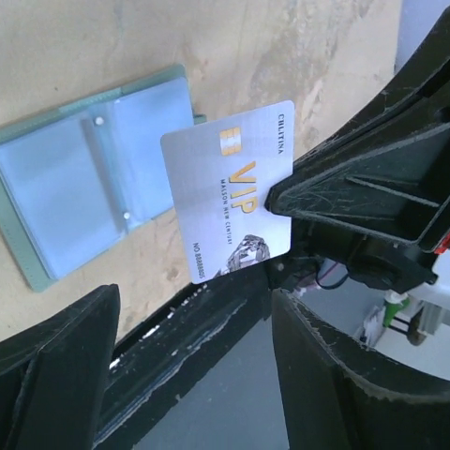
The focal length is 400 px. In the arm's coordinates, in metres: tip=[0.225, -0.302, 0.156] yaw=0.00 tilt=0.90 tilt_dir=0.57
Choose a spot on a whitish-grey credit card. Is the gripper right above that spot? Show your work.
Whitish-grey credit card: at (230, 155)
Where the gripper would land: (27, 203)
Error right in the image ≈ 0.033 m
Error up in the image ≈ 0.045 m
Image right, in the arm's axes = (cos(yaw), sin(yaw)) = (cos(0.00), sin(0.00)) = (1.000, 0.000)
Image up, in the arm's axes = (-sin(yaw), cos(yaw)) = (0.000, 1.000)
Move = error right × image right + error up × image up = 0.033 × (1.000, 0.000) + 0.045 × (0.000, 1.000) = (0.033, 0.045) m
Target = tip + move = (0.225, -0.302) + (0.033, 0.045) = (0.258, -0.257) m
Length of the move = √(0.033² + 0.045²) = 0.056 m
Lined up (within 0.02 m)? 0.056 ≥ 0.02, so no
